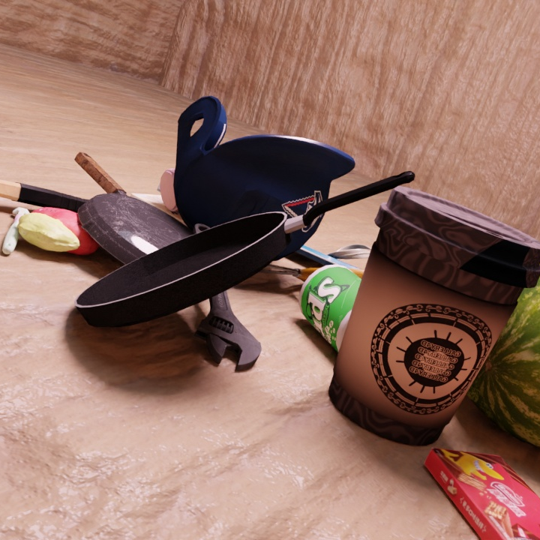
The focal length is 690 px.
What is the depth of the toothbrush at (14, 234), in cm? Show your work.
Edge pixels: (23, 207), (3, 255)
Actual size across the view: about 6.2 cm
Apparent size = sqrt((23 - 3)^2 + (255 - 207)^2) = 52 px
Depth = focal length * actual size / apparent size = 690 * 6.2 / 52 = 82.3 cm
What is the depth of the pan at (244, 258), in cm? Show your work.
Edge pixels: (83, 318), (414, 172)
Actual size across the view: about 35.8 cm
Apparent size = sqrt((414 - 83)^2 + (318 - 172)^2) = 362 px
Depth = focal length * actual size / apparent size = 690 * 35.8 / 362 = 68.2 cm
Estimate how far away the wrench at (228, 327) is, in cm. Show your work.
Edge pixels: (210, 298), (253, 365)
Actual size across the view: about 9.4 cm
Apparent size = sqrt((253 - 210)^2 + (365 - 298)^2) = 80 px
Depth = focal length * actual size / apparent size = 690 * 9.4 / 80 = 81.1 cm
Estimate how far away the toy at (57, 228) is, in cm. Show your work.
Edge pixels: (18, 232), (97, 243)
Actual size across the view: about 9.8 cm
Apparent size = sqrt((97 - 18)^2 + (243 - 232)^2) = 80 px
Depth = focal length * actual size / apparent size = 690 * 9.8 / 80 = 84.5 cm
